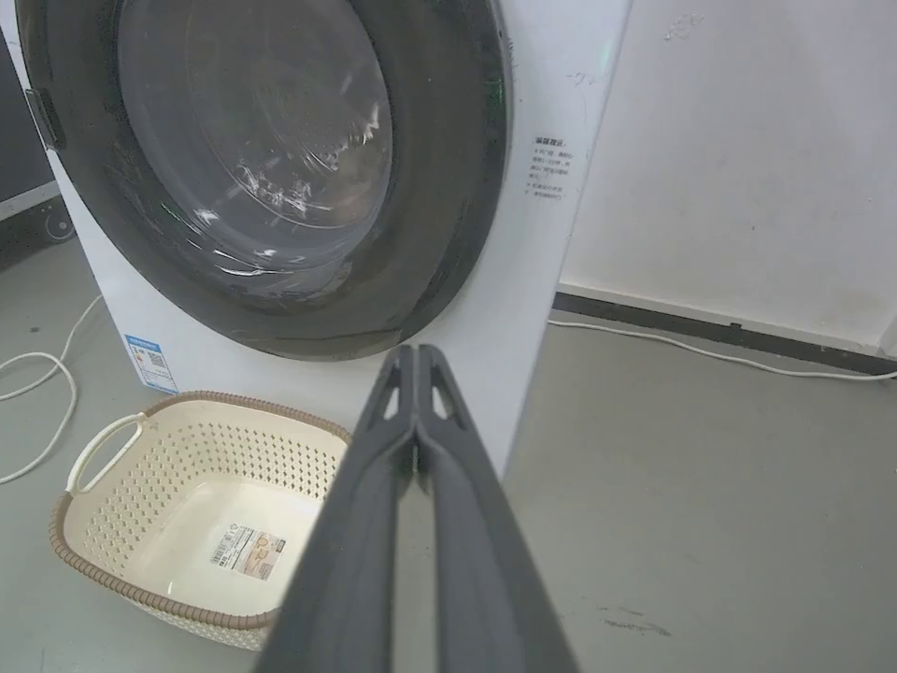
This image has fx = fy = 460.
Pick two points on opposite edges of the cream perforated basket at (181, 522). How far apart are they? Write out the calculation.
Real size ≈ 25.4 cm
Endpoints: (145, 610), (235, 396)
Size in pixels = √((235 - 145)² + (610 - 396)²) = 232 px
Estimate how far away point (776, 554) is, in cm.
58.8
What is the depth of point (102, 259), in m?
0.608
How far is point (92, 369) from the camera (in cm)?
84.0
